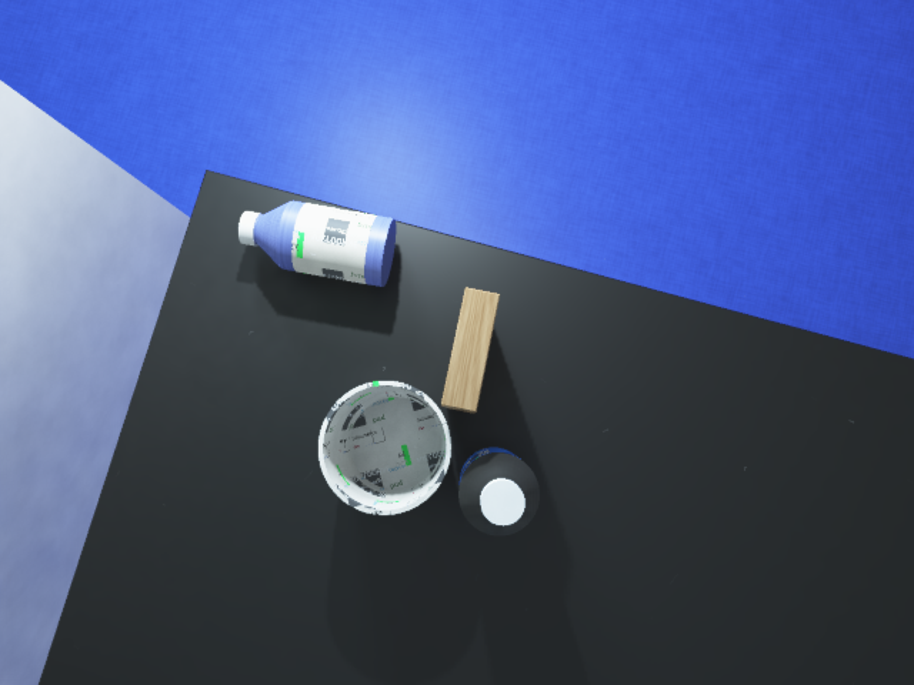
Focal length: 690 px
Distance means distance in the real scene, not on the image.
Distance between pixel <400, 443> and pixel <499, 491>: 0.188 meters
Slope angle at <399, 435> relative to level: 0°
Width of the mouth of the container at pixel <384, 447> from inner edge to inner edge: 0.098 meters
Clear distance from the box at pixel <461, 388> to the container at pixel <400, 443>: 0.004 meters
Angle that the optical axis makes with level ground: 84°
